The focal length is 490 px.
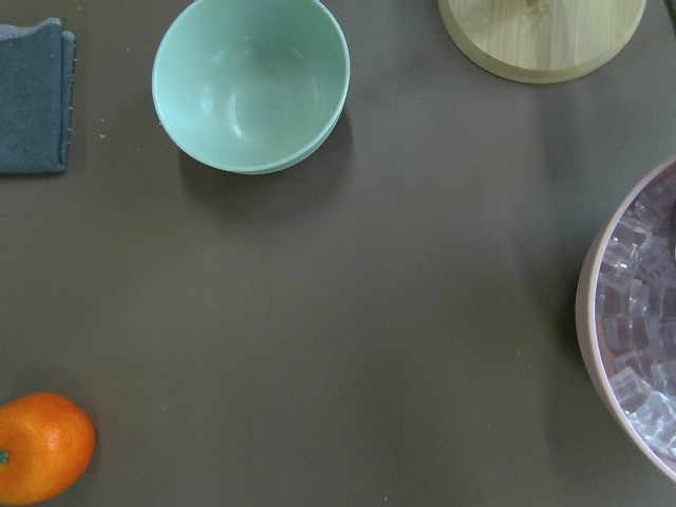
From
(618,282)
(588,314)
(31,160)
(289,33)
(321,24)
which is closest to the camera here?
(588,314)

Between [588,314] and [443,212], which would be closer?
[588,314]

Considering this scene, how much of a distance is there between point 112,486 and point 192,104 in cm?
28.7

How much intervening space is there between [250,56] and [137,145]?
11.4cm

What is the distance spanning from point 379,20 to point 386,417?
0.299 meters

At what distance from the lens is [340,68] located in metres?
0.326

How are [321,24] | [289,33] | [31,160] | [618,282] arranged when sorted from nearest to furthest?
1. [618,282]
2. [321,24]
3. [289,33]
4. [31,160]

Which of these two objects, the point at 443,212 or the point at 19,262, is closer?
the point at 443,212

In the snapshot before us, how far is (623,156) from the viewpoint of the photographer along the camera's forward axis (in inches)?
13.70

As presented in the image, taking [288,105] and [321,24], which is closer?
[321,24]

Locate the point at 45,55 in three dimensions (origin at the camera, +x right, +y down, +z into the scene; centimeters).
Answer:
(-23.7, -15.9, 39.3)

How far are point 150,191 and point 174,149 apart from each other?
0.126 feet

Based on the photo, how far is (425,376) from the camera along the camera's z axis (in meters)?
0.344

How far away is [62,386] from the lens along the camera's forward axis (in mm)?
372

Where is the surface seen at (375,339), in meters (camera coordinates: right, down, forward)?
(0.026, 0.063, 0.351)

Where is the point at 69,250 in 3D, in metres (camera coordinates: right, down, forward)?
(-0.213, -0.001, 0.385)

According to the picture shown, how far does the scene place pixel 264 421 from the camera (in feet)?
1.156

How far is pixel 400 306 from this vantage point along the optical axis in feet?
1.155

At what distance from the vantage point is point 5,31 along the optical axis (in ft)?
1.337

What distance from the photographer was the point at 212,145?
35.3cm

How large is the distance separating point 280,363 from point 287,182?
13.6 cm

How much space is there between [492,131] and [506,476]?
0.798 feet

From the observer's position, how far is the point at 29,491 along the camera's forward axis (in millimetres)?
312
